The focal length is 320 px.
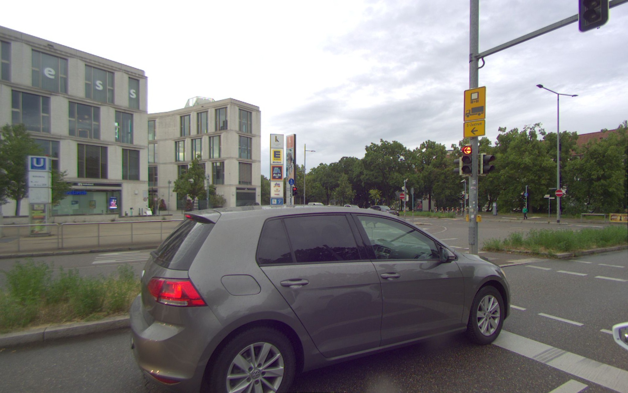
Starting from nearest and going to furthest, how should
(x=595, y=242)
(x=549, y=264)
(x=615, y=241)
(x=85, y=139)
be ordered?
(x=549, y=264)
(x=595, y=242)
(x=615, y=241)
(x=85, y=139)

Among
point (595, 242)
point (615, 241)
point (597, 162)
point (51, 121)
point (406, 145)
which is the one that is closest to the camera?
point (595, 242)

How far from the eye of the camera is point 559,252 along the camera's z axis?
9.81 metres

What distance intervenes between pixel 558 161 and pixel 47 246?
6266 cm

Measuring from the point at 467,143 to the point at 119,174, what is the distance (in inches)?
2050

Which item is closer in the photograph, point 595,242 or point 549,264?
point 549,264

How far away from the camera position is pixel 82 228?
18444 millimetres

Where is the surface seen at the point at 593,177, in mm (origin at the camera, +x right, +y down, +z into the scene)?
(37112, -2771, 43117)

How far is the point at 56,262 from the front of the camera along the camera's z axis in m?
9.08

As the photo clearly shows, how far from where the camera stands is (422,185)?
6507 centimetres

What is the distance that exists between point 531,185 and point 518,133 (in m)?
7.82

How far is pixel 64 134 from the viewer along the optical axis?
31660mm

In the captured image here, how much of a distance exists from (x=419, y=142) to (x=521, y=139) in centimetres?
2606

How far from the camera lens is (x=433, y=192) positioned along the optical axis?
191 ft

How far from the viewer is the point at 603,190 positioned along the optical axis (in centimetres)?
4345

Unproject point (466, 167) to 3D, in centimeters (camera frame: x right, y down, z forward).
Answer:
(2517, -511, 5396)

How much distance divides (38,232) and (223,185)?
3301 cm

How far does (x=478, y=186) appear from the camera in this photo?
2076 inches

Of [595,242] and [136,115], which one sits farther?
[136,115]

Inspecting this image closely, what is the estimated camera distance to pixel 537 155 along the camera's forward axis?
1847 inches

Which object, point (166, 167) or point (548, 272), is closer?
point (548, 272)

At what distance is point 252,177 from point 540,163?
42515 millimetres

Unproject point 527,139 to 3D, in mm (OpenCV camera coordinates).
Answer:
(31489, -8520, 48087)
